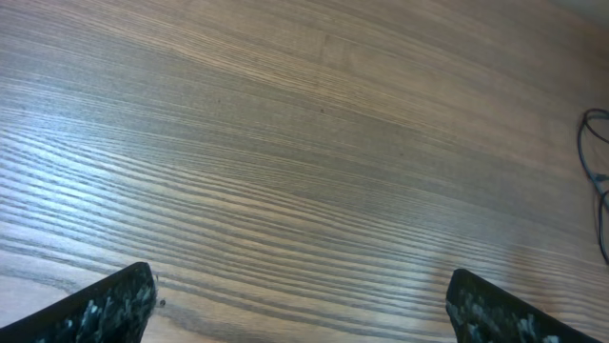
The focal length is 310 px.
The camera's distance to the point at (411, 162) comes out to 378 mm.
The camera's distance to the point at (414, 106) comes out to 407 mm.
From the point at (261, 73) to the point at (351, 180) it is 158 mm.
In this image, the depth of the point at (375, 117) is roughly 381 mm.
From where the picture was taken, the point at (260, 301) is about 280 mm away.
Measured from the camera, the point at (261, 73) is 351 mm away.
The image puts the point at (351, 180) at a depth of 344 mm.
